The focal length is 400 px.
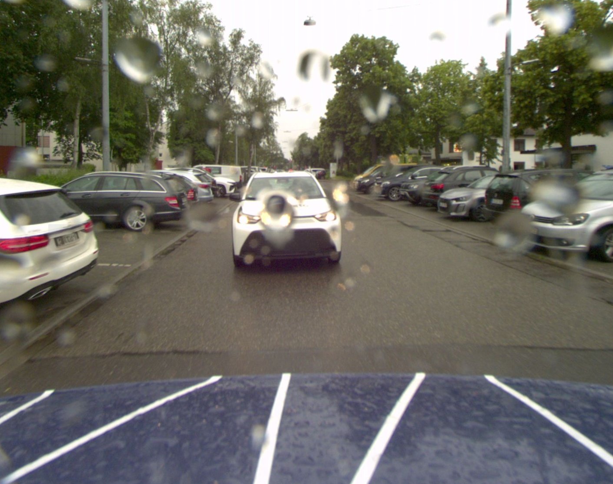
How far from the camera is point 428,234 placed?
10738mm

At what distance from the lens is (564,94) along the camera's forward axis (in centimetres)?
1818

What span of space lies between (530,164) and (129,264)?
58.0 m

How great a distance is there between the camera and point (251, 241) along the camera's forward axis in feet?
18.9

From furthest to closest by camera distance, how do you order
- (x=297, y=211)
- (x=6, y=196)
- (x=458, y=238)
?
(x=458, y=238)
(x=297, y=211)
(x=6, y=196)

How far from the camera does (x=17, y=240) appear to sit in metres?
3.80

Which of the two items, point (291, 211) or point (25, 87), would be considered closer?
point (291, 211)

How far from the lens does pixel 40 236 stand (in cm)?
407

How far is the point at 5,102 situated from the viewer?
795 inches

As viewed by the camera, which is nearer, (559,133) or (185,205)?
(185,205)

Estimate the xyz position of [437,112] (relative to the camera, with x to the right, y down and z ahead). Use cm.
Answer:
(1161, -1161, 3461)

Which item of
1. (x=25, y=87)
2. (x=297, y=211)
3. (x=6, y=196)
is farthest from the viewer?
(x=25, y=87)

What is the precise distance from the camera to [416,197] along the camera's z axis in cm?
1641

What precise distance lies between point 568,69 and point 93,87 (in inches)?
907

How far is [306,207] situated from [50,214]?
3.23 metres

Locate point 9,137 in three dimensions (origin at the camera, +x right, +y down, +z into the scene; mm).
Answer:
(-26573, -9277, 33022)

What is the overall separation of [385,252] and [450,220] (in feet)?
19.6

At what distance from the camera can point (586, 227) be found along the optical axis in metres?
6.97

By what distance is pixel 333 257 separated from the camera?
19.8 ft

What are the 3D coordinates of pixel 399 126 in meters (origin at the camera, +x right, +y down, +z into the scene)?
(7.50, -9.38, 31.37)

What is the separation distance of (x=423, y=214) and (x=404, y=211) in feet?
3.70

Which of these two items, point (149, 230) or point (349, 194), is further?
point (349, 194)

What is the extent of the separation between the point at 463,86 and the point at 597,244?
25.6 metres
